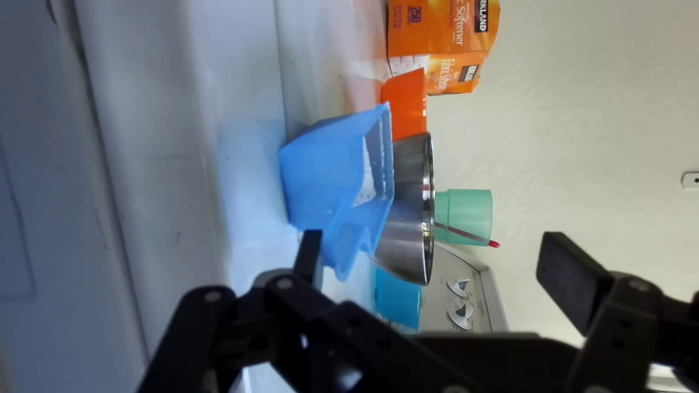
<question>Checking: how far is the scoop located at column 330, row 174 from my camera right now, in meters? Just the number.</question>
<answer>0.183</answer>
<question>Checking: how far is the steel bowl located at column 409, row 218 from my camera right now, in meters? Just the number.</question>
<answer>0.266</answer>
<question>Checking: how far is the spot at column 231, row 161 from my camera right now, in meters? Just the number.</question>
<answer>0.151</answer>
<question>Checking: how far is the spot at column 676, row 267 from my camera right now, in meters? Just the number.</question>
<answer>0.792</answer>
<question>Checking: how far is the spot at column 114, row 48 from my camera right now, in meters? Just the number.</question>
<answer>0.126</answer>
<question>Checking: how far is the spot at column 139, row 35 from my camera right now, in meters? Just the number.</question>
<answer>0.124</answer>
